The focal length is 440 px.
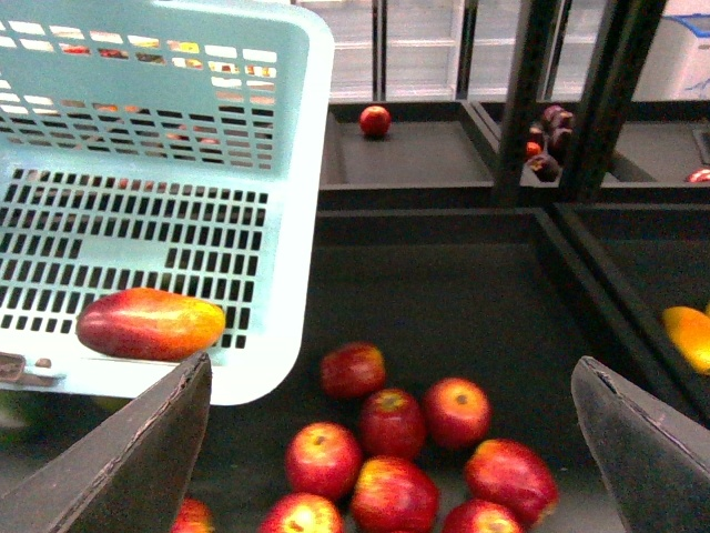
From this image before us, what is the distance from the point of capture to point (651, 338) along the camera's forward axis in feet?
1.962

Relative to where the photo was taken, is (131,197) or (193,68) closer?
(193,68)

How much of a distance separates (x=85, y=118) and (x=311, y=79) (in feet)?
0.848

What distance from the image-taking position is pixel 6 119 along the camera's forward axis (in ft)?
1.400

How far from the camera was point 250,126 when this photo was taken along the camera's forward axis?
413mm

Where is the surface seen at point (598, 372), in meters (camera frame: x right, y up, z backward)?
(0.050, -0.021, -0.091)

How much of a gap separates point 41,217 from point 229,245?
0.196 meters

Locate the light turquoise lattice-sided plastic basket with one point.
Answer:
[283, 222]

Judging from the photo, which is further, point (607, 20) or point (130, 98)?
point (607, 20)

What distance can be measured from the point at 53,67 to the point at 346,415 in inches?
17.85

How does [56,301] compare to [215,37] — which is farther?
[56,301]

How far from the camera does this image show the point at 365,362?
559 millimetres

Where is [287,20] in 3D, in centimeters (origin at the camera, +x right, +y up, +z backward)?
(-4.9, 18.4, -32.0)

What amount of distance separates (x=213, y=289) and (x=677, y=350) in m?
0.587

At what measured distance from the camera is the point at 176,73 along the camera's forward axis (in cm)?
36.6

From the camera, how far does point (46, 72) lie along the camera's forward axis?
373 millimetres

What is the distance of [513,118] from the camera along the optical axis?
783 mm

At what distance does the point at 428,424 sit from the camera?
506 millimetres

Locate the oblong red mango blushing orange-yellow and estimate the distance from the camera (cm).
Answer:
(150, 322), 37.0 cm
